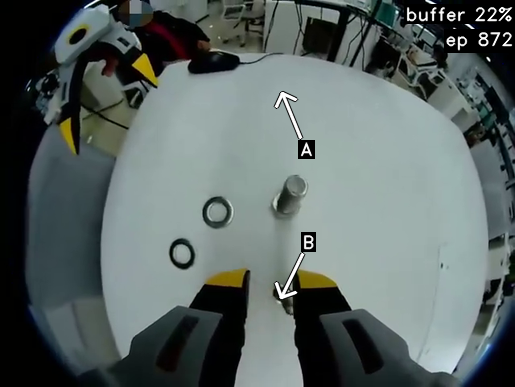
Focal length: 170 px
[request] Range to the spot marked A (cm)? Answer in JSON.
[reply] {"value_cm": 24.3}
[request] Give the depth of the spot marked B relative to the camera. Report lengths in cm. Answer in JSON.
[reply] {"value_cm": 14.4}
